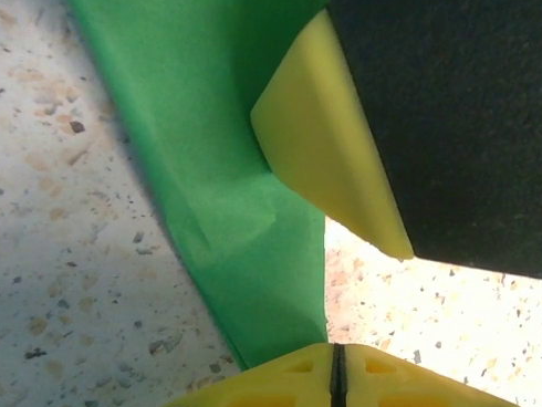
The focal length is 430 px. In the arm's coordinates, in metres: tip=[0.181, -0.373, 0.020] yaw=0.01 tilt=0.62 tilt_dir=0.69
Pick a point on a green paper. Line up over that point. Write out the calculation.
Green paper: pixel (191, 24)
Going straight down, the gripper lands at: (321, 351)
Offset right in the image ≈ -0.027 m
Offset up in the image ≈ 0.069 m
Image right, in the arm's axes = (cos(yaw), sin(yaw)) = (cos(0.01), sin(0.01)) = (1.000, 0.010)
Image up, in the arm's axes = (-sin(yaw), cos(yaw)) = (-0.010, 1.000)
Move = offset right × image right + offset up × image up = -0.027 × (1.000, 0.010) + 0.069 × (-0.010, 1.000) = (-0.028, 0.069) m
Goal = tip + move = (0.181, -0.373) + (-0.028, 0.069) = (0.153, -0.304) m
Distance to move = √((-0.028)² + 0.069²) = 0.074 m
Lined up to begin with (within 0.02 m)? 0.074 ≥ 0.02, so no
